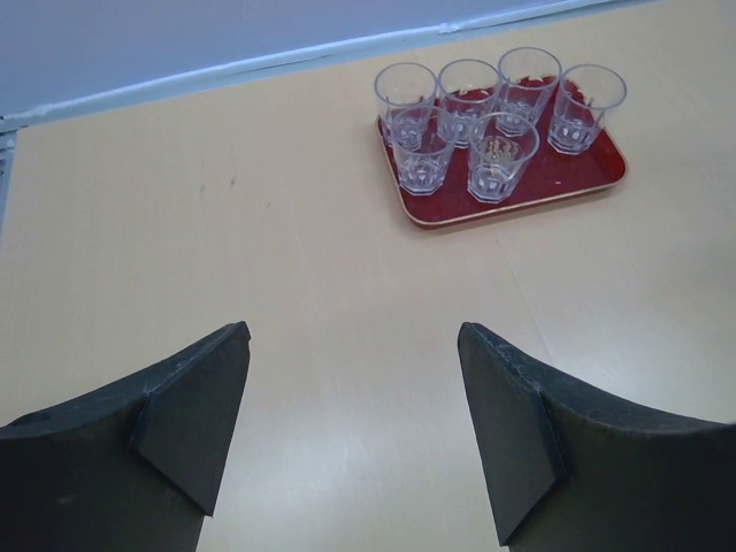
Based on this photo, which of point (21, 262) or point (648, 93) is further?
point (648, 93)

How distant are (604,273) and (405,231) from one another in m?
0.194

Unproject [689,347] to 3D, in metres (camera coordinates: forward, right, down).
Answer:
(0.390, 0.279, 0.057)

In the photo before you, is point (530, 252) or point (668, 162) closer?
point (530, 252)

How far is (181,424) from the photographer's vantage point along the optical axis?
0.320ft

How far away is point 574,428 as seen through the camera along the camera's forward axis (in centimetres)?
6.8

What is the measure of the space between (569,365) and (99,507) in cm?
38.5

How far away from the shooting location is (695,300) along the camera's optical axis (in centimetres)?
40.9

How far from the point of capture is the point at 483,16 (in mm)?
605

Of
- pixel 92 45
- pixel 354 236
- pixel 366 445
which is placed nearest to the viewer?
pixel 366 445

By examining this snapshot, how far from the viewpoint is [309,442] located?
0.368m

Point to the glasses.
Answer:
[497,152]

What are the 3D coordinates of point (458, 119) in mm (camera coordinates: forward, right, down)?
(468, 91, -170)

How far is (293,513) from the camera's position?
0.345m

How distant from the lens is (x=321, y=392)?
386 millimetres

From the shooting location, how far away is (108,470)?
0.232 feet

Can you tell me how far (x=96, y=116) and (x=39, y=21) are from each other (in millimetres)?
104

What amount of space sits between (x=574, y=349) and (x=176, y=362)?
368mm
